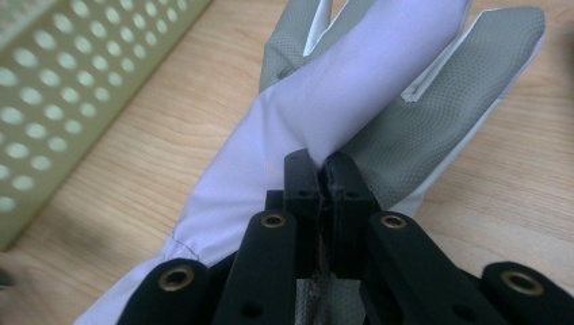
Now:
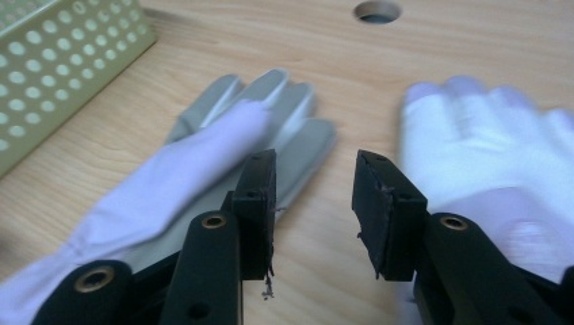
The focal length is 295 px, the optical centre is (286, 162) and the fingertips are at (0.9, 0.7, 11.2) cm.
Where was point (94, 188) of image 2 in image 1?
[184, 170]
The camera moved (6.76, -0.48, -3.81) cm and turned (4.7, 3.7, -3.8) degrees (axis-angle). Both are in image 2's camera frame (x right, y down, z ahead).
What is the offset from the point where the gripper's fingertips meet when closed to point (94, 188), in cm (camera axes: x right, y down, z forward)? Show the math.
Same point in image 1: (184, 170)
Lens distortion: small
With the camera's turn undone = (184, 170) rotated by (-4.7, -3.7, 3.8) degrees = (160, 187)
Shift in x = 160 - 94 = 66 px
Pixels from centre = 160 - 286 = -126 px
Depth = (focal length * move right - pixels from centre * move ahead) / shift = (295 * 6.76 - (-126) * (-3.81)) / 66 = (1994.2 - 480.06) / 66 = 1514.14 / 66 = 22.9 cm
Right of the camera ≈ -15.1 cm
Down from the camera ≈ 2.1 cm
From the fingertips = (right, down, depth) - fingertips = (-15.1, 2.1, 22.9) - (0.9, 0.7, 11.2) = (-16.0, 1.4, 11.7) cm
Between the fingers? no
